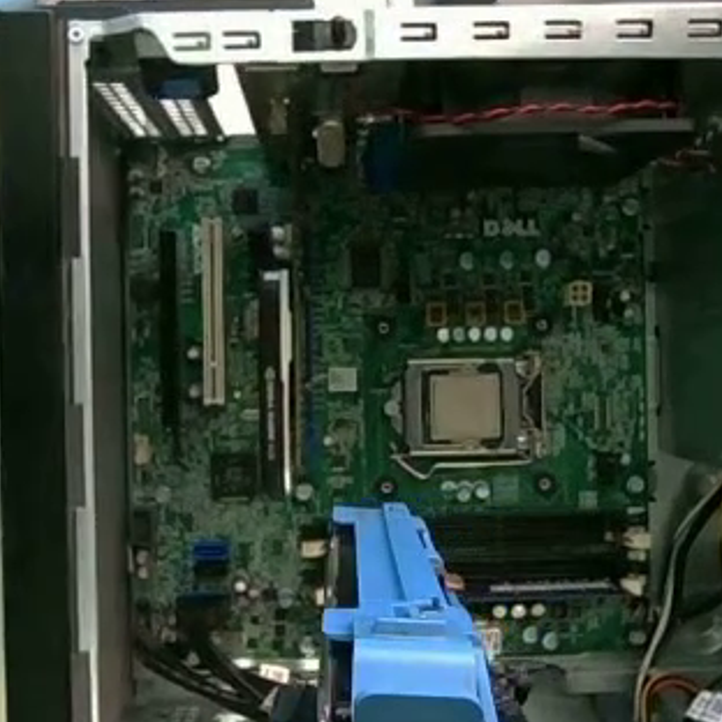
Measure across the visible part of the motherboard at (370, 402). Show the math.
Real size ~ 24.2 cm
Edges: (133, 405), (647, 399)
Size in the image = sqrt((647 - 133)**2 + (405 - 399)**2) = 514 px
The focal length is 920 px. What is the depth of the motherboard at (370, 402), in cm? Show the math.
Depth = focal length * real size / size in the image = 920 * 24.2 / 514 = 43.3 cm
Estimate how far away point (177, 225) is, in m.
0.430
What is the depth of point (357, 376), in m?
0.431
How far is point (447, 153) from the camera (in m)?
0.320
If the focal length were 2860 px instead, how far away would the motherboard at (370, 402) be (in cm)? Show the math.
Depth = focal length * real size / size in the image = 2860 * 24.2 / 514 = 134.7 cm
